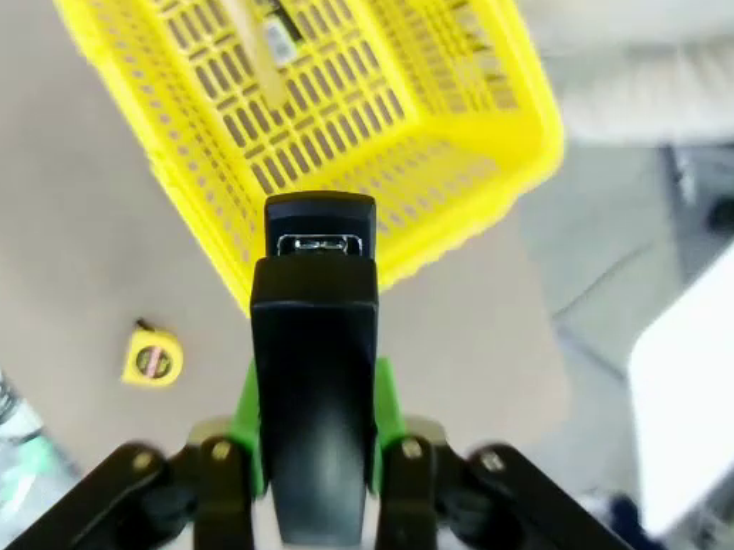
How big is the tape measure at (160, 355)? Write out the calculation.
True size ≈ 5.8 cm
Edges: (128, 350), (183, 360)
Size in the image = √((183 - 128)² + (360 - 350)²) = 56 px
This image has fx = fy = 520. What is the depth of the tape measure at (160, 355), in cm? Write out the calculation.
Depth = focal length · true size / size in the image = 520 · 5.8 / 56 = 53.9 cm
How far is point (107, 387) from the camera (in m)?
0.523
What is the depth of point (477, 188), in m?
0.349
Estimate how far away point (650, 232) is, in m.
1.704
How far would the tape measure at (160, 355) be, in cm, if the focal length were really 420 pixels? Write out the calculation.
Depth = focal length · true size / size in the image = 420 · 5.8 / 56 = 43.5 cm
